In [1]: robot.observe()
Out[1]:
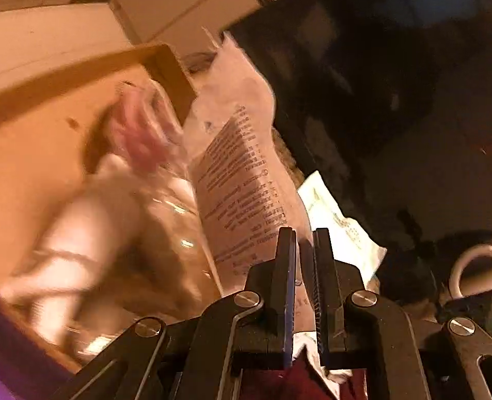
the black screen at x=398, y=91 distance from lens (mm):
432
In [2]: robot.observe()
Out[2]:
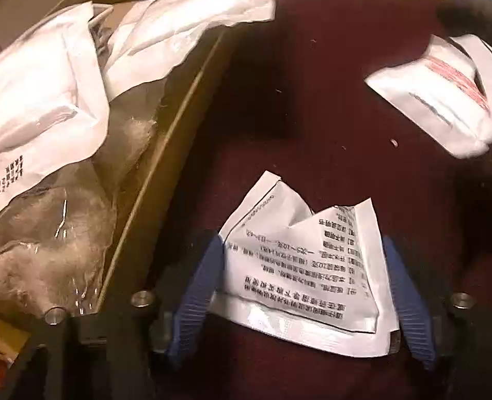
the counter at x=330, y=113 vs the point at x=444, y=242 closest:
point at x=444, y=242
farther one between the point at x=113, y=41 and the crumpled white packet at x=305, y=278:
point at x=113, y=41
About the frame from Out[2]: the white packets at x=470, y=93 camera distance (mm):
135
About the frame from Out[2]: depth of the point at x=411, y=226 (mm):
123
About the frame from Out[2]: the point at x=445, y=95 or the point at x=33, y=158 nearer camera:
point at x=33, y=158
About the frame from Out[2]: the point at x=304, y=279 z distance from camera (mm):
120
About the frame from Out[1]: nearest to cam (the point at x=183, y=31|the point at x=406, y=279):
point at x=406, y=279
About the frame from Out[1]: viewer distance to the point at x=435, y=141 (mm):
463
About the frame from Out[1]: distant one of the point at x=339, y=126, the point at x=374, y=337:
point at x=339, y=126
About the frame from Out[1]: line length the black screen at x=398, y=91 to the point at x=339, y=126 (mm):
112
